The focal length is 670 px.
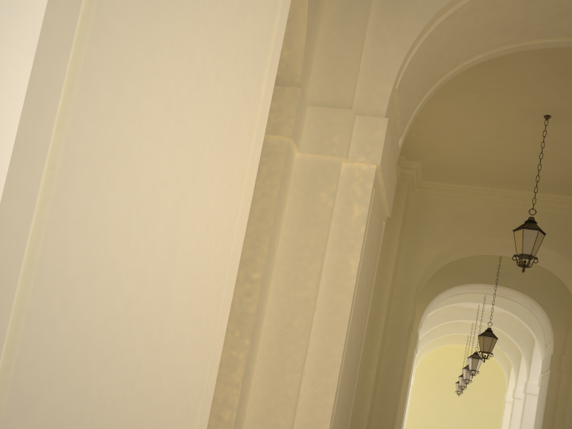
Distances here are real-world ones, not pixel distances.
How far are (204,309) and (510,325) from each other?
26.0 meters

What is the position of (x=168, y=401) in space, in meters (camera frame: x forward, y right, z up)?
(2.08, -0.38, -0.60)

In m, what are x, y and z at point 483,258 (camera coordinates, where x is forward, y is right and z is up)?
(18.39, 5.45, -1.19)

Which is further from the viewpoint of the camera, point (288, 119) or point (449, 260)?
point (449, 260)

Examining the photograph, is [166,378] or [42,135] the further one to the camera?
[166,378]

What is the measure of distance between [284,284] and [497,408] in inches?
1402

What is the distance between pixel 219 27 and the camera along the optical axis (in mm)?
2218

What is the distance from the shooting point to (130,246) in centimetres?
176

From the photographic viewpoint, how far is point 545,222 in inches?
547

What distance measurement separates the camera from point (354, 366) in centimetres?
636

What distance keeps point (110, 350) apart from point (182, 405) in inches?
23.2

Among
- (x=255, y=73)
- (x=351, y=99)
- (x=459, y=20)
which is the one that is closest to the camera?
(x=255, y=73)

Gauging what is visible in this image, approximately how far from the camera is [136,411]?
1.87 metres

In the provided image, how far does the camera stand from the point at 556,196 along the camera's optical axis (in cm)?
1381

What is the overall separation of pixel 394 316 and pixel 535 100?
5313mm

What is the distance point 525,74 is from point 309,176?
17.5 feet

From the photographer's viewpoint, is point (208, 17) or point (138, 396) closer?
point (138, 396)

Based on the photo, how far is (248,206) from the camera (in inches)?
105

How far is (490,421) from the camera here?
3721cm

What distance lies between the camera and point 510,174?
13.3 metres

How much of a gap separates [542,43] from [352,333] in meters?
3.81

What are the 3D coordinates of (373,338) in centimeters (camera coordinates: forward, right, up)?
(1289, 173, -242)

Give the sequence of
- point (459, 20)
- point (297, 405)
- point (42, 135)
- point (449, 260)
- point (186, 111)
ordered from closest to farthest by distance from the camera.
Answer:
point (42, 135), point (186, 111), point (297, 405), point (459, 20), point (449, 260)
